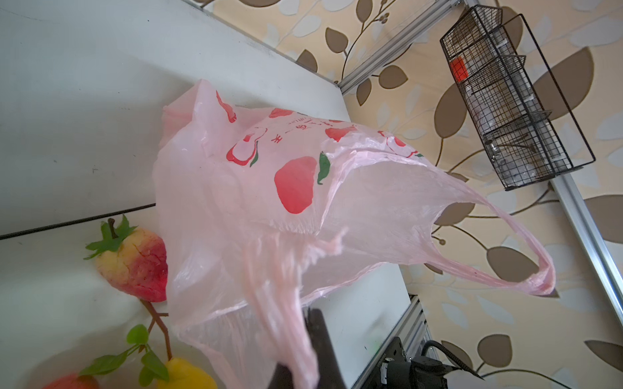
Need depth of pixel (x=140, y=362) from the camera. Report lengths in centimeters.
I'd estimate 20.6 cm.
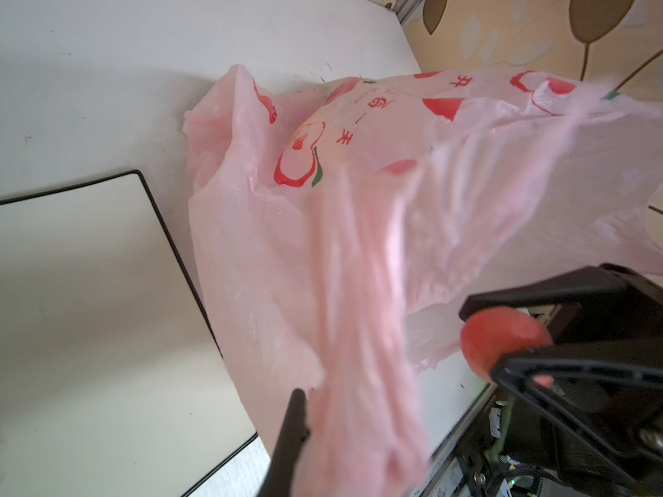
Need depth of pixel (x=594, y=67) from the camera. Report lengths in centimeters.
I'd estimate 49.8 cm.
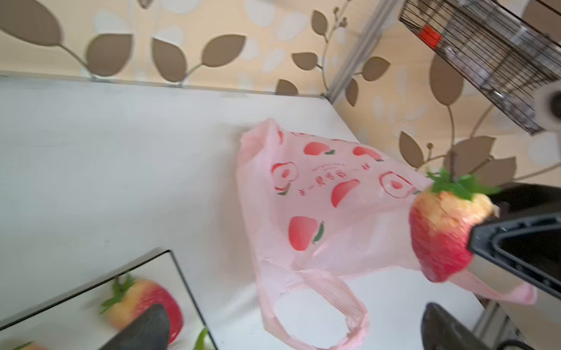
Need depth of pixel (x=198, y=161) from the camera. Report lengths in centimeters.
I'd estimate 48.2 cm.
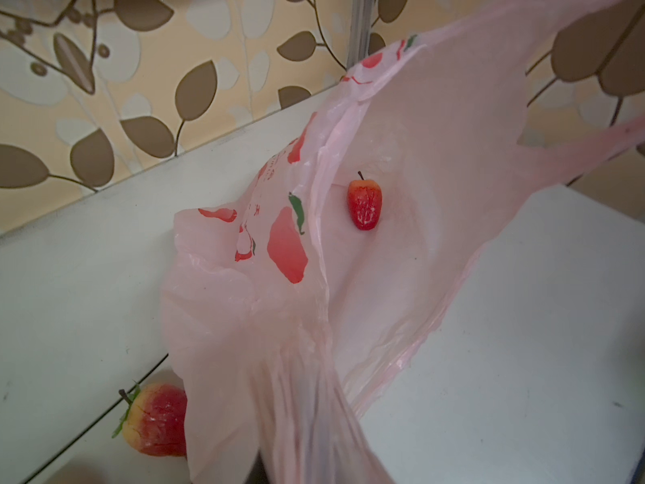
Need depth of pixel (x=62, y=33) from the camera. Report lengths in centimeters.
I'd estimate 34.8 cm.
